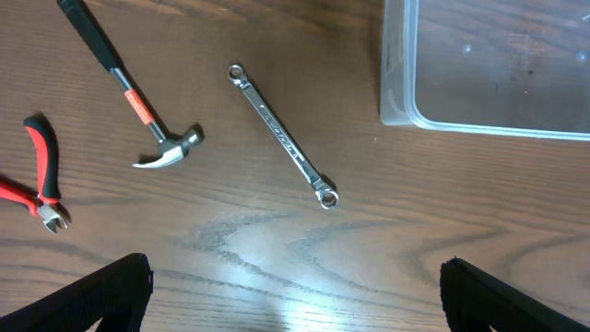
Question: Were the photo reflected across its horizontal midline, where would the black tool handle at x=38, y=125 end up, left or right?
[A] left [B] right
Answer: A

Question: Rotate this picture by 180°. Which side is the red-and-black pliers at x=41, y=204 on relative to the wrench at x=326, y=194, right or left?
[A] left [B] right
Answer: B

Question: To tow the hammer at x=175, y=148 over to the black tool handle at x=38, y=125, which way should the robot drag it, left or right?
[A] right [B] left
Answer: B

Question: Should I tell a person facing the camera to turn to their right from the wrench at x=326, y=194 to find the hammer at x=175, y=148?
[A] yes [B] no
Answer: A

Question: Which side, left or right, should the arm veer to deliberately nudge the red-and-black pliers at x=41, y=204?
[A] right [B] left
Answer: B

